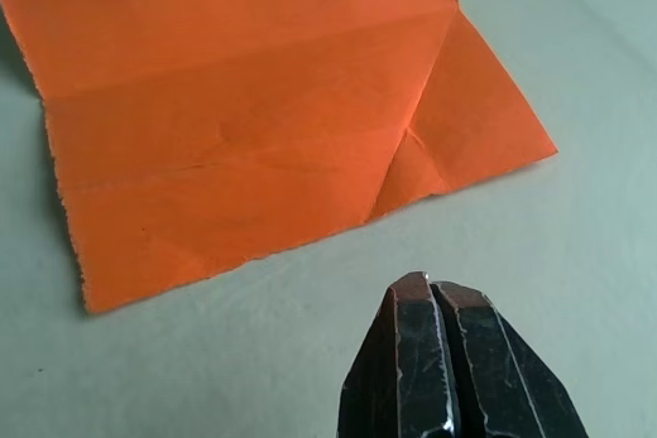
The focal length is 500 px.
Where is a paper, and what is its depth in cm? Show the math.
Pixel: (253, 91)
Opposite edges: (47, 123), (456, 4)
Size in pixels = √((456 − 47)² + (123 − 4)²) = 426 px
True size ≈ 14.8 cm
Depth = focal length × true size / size in pixels = 500 × 14.8 / 426 = 17.4 cm
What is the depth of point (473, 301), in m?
0.081
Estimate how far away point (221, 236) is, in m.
0.141
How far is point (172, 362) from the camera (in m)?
0.123
